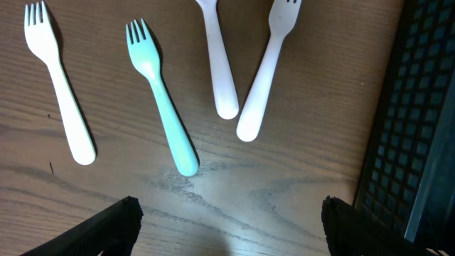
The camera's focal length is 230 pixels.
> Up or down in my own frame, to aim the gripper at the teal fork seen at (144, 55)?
Up
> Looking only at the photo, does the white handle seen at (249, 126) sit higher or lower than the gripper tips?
Higher
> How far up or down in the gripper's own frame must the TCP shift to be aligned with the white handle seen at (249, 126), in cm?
2.7 centimetres down
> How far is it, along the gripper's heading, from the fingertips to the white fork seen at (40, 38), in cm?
15.6 centimetres
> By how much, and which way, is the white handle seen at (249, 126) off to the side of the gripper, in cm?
2.0 centimetres right
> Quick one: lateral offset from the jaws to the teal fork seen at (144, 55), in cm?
7.8 centimetres left
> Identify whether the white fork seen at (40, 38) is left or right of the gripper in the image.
Left
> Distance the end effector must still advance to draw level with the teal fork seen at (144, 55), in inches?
5.9 inches
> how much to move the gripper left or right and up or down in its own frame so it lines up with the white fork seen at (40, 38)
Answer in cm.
17.5 centimetres left and 5.4 centimetres up
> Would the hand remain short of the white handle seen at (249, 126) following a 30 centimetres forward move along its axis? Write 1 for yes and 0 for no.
0
